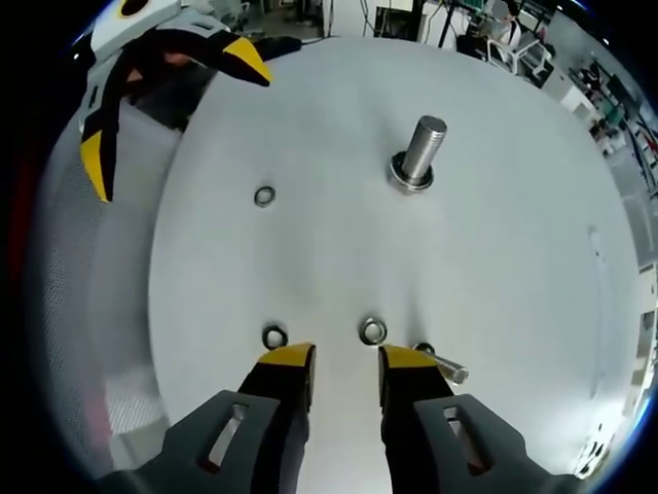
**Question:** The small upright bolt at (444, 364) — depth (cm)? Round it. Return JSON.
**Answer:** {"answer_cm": 9}

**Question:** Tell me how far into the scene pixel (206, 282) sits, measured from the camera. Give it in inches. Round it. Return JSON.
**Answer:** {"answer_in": 6}

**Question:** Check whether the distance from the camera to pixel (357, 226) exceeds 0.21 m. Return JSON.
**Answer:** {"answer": false}

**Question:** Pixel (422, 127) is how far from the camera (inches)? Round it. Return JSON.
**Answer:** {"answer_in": 4}

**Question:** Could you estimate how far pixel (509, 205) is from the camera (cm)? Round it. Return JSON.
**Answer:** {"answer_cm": 17}

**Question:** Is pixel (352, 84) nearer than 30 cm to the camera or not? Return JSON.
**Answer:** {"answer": true}

